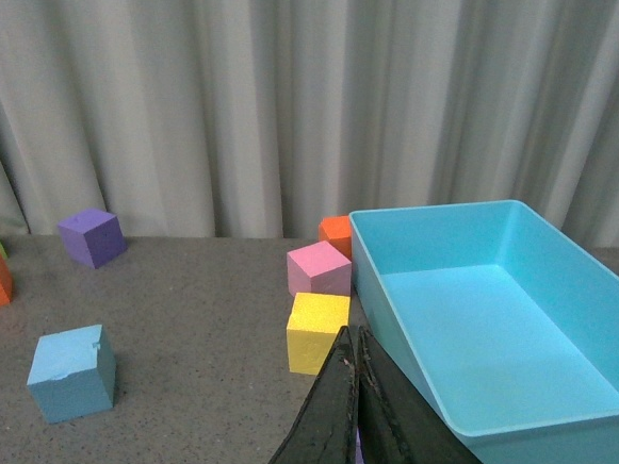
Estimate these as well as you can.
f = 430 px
Prompt: please estimate depth for the spot at (75, 336)
I need it in cm.
Response: The range from the camera to the spot at (75, 336) is 39.9 cm.

Prompt: Looking at this photo, what's the depth of the spot at (304, 61)? I need it in cm.
Response: The spot at (304, 61) appears at a camera distance of 59.5 cm.

Prompt: For this image, determine the depth of the spot at (305, 122). I need it in cm.
Response: The camera sees the spot at (305, 122) at a depth of 63.5 cm.

Prompt: distance camera the spot at (538, 242)
I need it in cm.
Response: Measured from the camera, the spot at (538, 242) is 52.5 cm away.

Prompt: Guess how far the spot at (375, 261) is from the lens. I need it in cm.
Response: The camera's distance to the spot at (375, 261) comes out to 57.6 cm.

